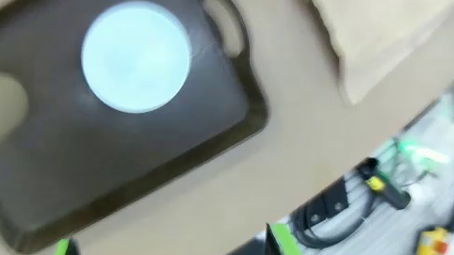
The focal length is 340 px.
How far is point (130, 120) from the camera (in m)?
0.412
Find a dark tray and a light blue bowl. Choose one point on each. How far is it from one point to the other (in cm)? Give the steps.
Dark tray: at (82, 158), depth: about 40.3 cm
Light blue bowl: at (137, 43), depth: about 34.9 cm
Offset in the image plane: about 14.9 cm
Depth offset = 40.3 - 34.9 = 5.4 cm
Distance = sqrt(offset in the image plane^2 + depth offset^2) = sqrt(14.9^2 + 5.4^2) = 15.8 cm
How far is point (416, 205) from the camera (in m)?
0.774
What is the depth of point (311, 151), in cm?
49.4
